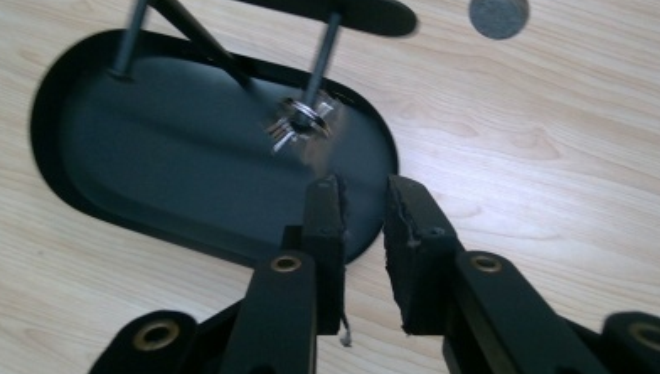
Distance of pixel 553,4 from the lens (cm)? No need to be exact. Answer: 30
how far pixel 342,41 from pixel 167,223
Give it in cm. No need to be exact. Answer: 21
Tell me how far into the scene pixel 423,44 sits, measured from the camera. Give it in cm. No need to be exact. Answer: 30
camera distance: pixel 288,299 less than pixel 342,41? Return a boolean. Answer: true
How far is it from pixel 423,44 over to pixel 638,213 (cm)? No need to be exact. Answer: 22
Where along the depth axis is pixel 529,24, counting from the camera (cm)? No need to be exact. Answer: 30
How far into the scene is pixel 167,223, counting from the camera (cm)? No need to be exact. Answer: 30
